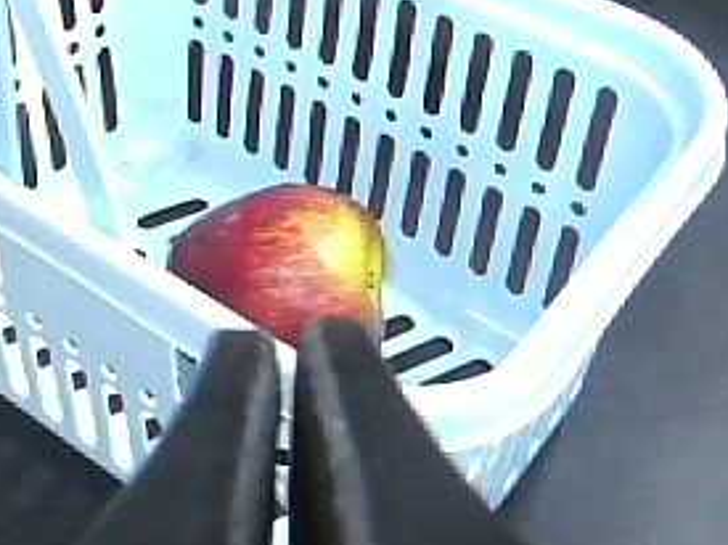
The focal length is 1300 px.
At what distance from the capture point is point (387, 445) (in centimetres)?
9.4

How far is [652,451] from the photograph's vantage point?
506mm

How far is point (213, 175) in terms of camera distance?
0.580 m

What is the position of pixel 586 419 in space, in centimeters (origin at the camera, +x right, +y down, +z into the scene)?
(8.3, 5.5, 51.3)

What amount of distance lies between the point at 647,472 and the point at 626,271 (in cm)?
15.1

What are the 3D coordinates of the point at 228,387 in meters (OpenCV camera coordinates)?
(-0.011, 0.009, 0.102)

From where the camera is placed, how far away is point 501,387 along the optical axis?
0.328m

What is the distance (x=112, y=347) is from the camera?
38.7cm

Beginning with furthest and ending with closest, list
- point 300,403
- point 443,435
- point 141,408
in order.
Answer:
point 141,408 → point 443,435 → point 300,403

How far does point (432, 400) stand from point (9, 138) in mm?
136

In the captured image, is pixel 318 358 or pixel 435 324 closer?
pixel 318 358

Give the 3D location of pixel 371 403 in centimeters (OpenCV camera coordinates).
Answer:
(0.0, 1.0, 10.0)

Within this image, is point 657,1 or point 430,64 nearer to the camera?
point 430,64

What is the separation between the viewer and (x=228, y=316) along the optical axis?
338 mm

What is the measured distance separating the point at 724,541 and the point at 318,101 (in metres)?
0.223

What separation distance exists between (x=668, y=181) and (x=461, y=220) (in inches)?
5.32

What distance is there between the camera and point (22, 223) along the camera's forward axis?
0.357 meters

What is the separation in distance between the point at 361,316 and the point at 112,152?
179 mm

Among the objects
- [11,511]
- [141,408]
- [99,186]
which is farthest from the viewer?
[11,511]

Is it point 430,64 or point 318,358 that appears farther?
point 430,64

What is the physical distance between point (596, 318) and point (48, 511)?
0.213m

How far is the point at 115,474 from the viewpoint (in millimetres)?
460

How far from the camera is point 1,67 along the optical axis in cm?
33.3
